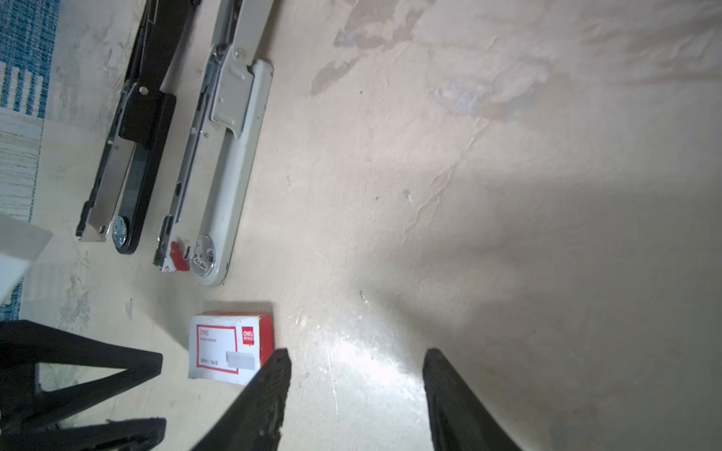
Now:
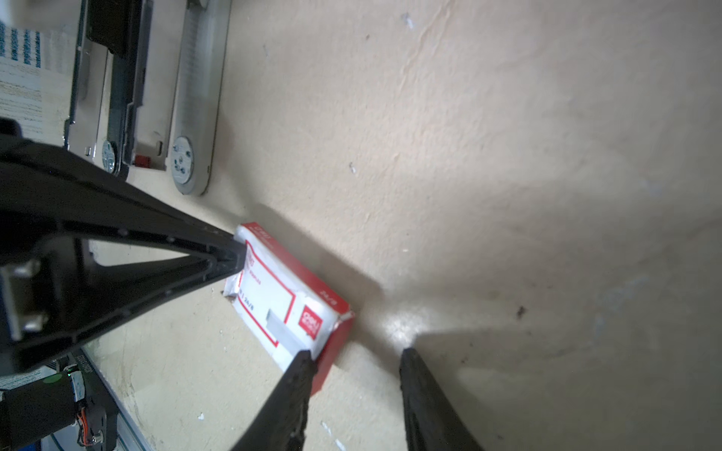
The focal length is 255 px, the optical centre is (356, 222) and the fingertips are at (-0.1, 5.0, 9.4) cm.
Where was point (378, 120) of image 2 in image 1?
[384, 262]
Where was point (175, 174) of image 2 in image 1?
[195, 268]
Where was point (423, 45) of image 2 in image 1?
[420, 217]
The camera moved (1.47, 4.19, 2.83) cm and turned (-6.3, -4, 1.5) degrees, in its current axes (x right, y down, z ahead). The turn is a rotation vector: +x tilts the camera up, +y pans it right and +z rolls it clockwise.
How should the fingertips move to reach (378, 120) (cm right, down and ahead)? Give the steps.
In image 1: (384, 262)
Lens distortion: small
With the camera's turn undone = (384, 262) rotated by (6.3, 4, -1.5) degrees = (402, 233)
Shift in y = 233 - 120 = 113 px
Pixels from centre = 233 - 222 = 11 px
Depth = (focal length · move down - pixels from centre · move ahead) / shift = (255 · 4.19 - 11 · 2.83) / 113 = (1068.45 - 31.13) / 113 = 1037.32 / 113 = 9.2 cm
Right of the camera ≈ 0.8 cm
Down from the camera ≈ -3.5 cm
Offset = (right, down, depth) - fingertips = (0.8, -3.5, 9.2) - (-0.1, 5.0, 9.4) = (0.9, -8.5, -0.2) cm
Between the fingers? no
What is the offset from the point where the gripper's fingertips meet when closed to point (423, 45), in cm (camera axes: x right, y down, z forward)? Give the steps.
In image 1: (420, 217)
Lens distortion: small
With the camera's turn undone = (420, 217) rotated by (6.3, 4, -1.5) degrees = (439, 186)
Shift in y = 186 - 45 = 141 px
Pixels from centre = 186 - 222 = -36 px
Depth = (focal length · move down - pixels from centre · move ahead) / shift = (255 · 4.19 - (-36) · 2.83) / 141 = (1068.45 - (-101.88)) / 141 = 1170.33 / 141 = 8.3 cm
Right of the camera ≈ 2.2 cm
Down from the camera ≈ -5.4 cm
Offset = (right, down, depth) - fingertips = (2.2, -5.4, 8.3) - (-0.1, 5.0, 9.4) = (2.3, -10.4, -1.1) cm
Between the fingers? no
